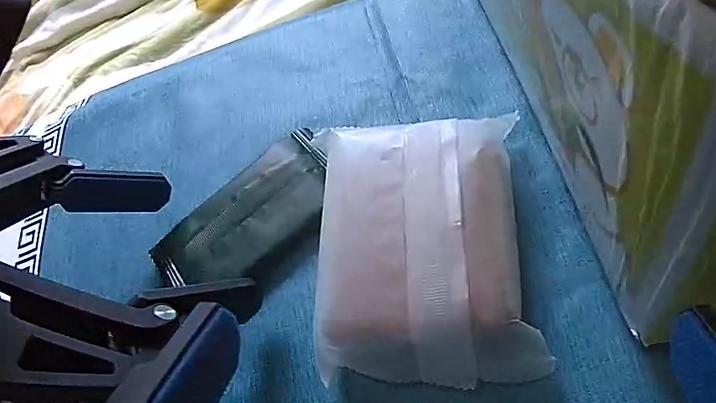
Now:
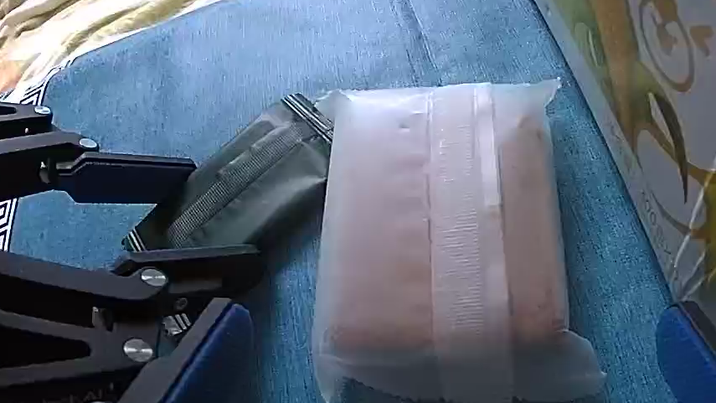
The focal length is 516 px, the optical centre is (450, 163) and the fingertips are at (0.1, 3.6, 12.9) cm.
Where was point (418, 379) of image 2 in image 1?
[399, 365]
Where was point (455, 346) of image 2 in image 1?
[427, 337]
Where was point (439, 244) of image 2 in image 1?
[413, 254]
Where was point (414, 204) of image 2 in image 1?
[392, 222]
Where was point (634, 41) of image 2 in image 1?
[562, 85]
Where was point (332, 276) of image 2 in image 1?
[327, 281]
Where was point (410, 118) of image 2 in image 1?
[389, 151]
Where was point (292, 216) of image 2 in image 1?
[299, 232]
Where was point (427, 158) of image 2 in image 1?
[403, 184]
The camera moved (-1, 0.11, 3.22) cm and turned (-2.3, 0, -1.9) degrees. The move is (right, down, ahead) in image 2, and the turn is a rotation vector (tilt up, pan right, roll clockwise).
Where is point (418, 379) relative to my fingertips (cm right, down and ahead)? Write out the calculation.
In image 1: (399, 365)
Lens distortion: small
With the camera's turn undone = (399, 365) rotated by (2.3, 0, 1.9) degrees = (394, 340)
Parallax in y = 340 - 379 = -39 px
Pixels from centre = 340 - 163 = 177 px
Depth = (focal length · move down - pixels from centre · move ahead) / parallax = (516 · 0.11 - 177 · 3.22) / (-39) = (56.76 - 569.94) / (-39) = -513.18 / (-39) = 13.2 cm
Right of the camera ≈ -0.9 cm
Down from the camera ≈ 5.9 cm
Offset = (right, down, depth) - fingertips = (-0.9, 5.9, 13.2) - (0.1, 3.6, 12.9) = (-1.0, 2.3, 0.3) cm
Between the fingers? no
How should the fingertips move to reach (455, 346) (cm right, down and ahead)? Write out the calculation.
In image 1: (427, 337)
Lens distortion: small
With the camera's turn undone = (427, 337) rotated by (2.3, 0, 1.9) degrees = (422, 313)
Parallax in x = 422 - 455 = -33 px
Pixels from centre = 422 - 450 = -28 px
Depth = (focal length · move right - pixels from centre · move ahead) / parallax = (516 · (-1) - (-28) · 3.22) / (-33) = (-516 - (-90.16)) / (-33) = -425.84 / (-33) = 12.9 cm
Right of the camera ≈ 0.1 cm
Down from the camera ≈ 4.8 cm
Offset = (right, down, depth) - fingertips = (0.1, 4.8, 12.9) - (0.1, 3.6, 12.9) = (0.0, 1.2, 0.0) cm
Between the fingers? maybe
